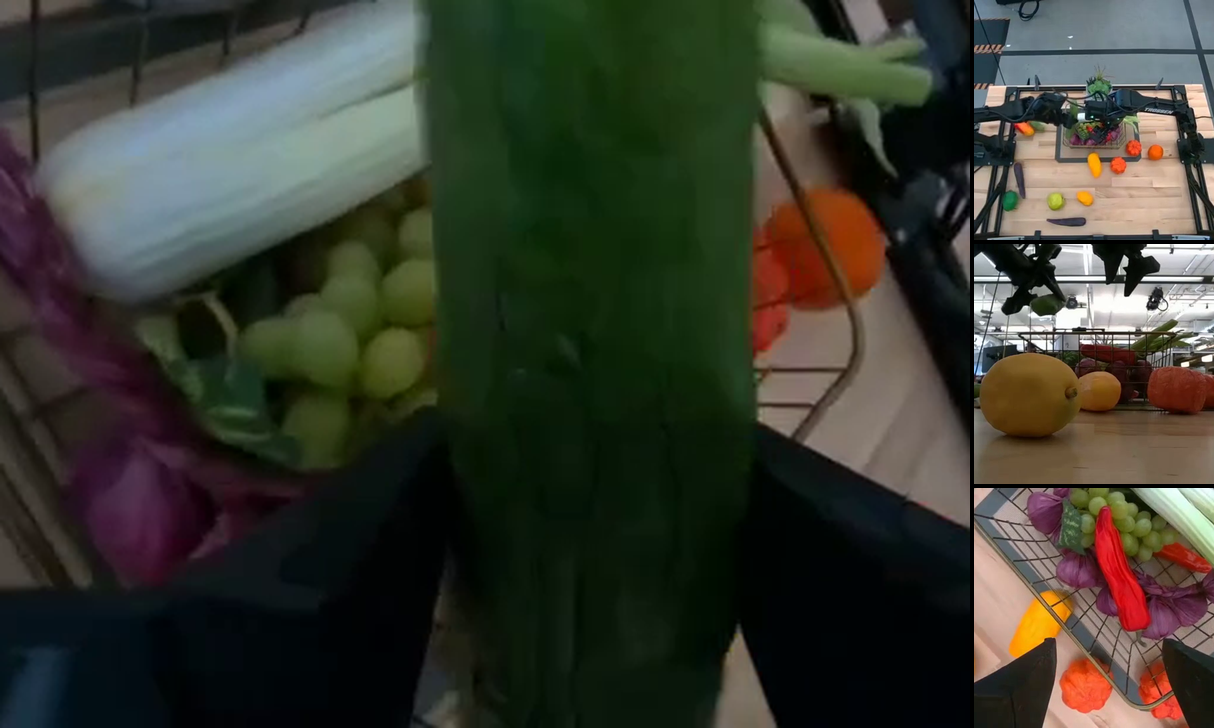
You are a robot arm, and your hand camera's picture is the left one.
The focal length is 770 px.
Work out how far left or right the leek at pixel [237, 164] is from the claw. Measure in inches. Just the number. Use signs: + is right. -3.4
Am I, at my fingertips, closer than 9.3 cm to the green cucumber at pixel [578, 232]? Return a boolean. true
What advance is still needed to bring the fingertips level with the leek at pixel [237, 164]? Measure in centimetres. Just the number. 11.2
